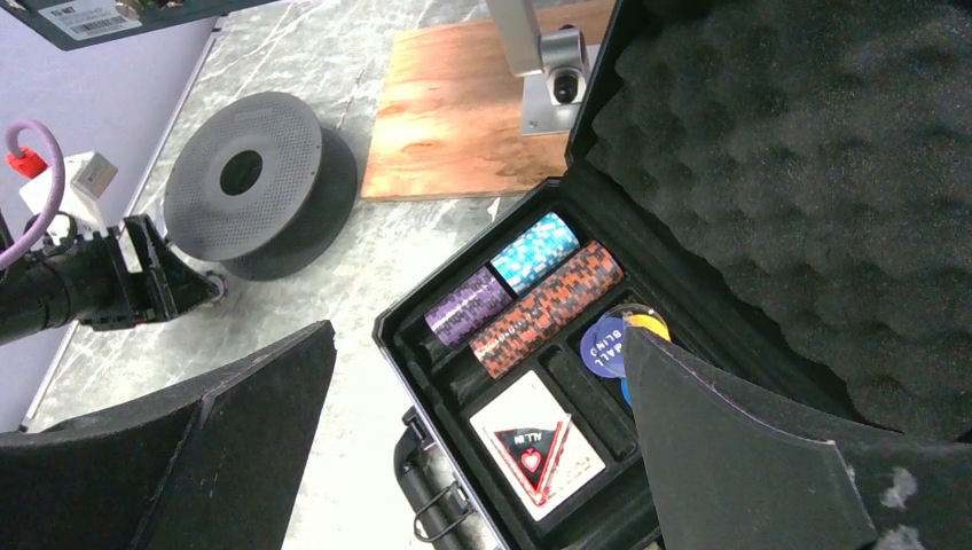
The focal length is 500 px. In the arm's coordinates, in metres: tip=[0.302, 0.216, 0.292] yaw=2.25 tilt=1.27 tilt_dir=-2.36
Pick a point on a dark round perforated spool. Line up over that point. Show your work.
Dark round perforated spool: pixel (261, 189)
Spot straight below the gripper: (598, 419)
Error right in the image ≈ -0.311 m
Error up in the image ≈ 0.226 m
Image right, in the arm's axes = (cos(yaw), sin(yaw)) = (cos(2.25), sin(2.25)) = (-0.628, 0.778)
Image up, in the arm's axes = (-sin(yaw), cos(yaw)) = (-0.778, -0.628)
Move = error right * image right + error up * image up = -0.311 * (-0.628, 0.778) + 0.226 * (-0.778, -0.628) = (0.019, -0.384) m
New position = tip + move = (0.302, 0.216) + (0.019, -0.384) = (0.321, -0.168) m
Distance to move = sqrt(0.019^2 + (-0.384)^2) = 0.384 m
Lined up to begin with (within 0.02 m)? 0.384 >= 0.02, so no
